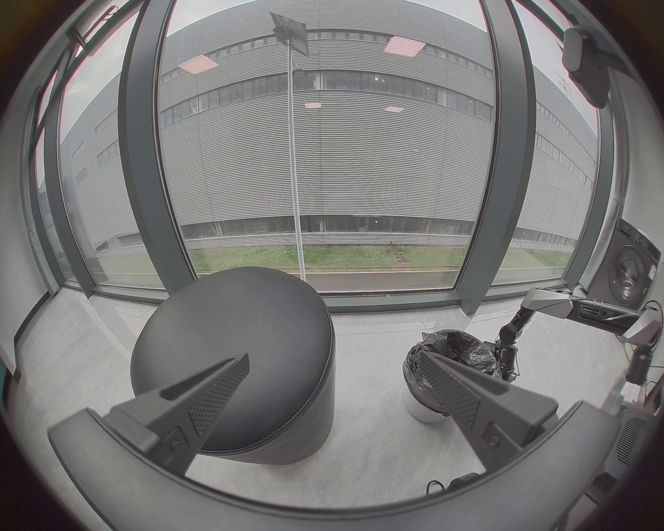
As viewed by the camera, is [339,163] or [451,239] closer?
[339,163]

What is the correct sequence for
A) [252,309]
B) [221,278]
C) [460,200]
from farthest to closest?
[460,200], [221,278], [252,309]

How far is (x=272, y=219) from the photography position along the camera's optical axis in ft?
2.278

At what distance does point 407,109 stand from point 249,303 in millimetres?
768

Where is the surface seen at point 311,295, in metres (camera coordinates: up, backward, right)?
(-0.046, -0.286, -0.034)

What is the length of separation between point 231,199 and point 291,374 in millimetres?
708

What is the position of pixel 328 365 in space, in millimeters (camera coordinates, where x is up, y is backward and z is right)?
(-114, -191, -5)

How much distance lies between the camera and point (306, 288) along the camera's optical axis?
0.302m

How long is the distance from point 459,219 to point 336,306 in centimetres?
69.9

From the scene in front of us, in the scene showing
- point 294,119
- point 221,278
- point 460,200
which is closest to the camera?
point 221,278

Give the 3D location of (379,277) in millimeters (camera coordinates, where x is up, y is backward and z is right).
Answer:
(-51, -851, 225)

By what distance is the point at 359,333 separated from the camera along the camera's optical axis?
2.434 ft

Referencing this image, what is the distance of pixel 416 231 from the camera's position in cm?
73.2

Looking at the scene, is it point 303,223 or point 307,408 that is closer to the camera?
point 307,408

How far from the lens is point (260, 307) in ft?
0.829

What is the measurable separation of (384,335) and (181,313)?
0.714 meters

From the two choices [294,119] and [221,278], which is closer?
[221,278]

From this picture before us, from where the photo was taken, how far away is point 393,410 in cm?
46.4

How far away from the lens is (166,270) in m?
0.630

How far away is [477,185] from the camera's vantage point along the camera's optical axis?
61.2 cm

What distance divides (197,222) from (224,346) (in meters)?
0.742

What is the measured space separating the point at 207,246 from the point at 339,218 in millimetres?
625

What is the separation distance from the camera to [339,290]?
0.884 meters
